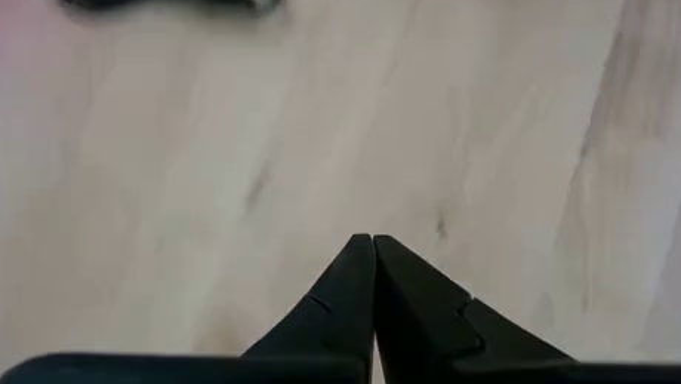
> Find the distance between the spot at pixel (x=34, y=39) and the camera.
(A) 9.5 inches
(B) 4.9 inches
A
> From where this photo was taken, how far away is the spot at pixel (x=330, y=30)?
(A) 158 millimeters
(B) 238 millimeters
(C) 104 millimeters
B
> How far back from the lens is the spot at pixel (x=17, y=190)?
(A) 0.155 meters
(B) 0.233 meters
B
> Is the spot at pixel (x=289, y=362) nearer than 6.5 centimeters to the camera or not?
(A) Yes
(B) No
A
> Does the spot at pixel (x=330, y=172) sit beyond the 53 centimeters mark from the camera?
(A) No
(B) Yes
A
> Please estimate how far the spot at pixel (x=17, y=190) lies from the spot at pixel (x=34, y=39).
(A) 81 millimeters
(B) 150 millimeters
A
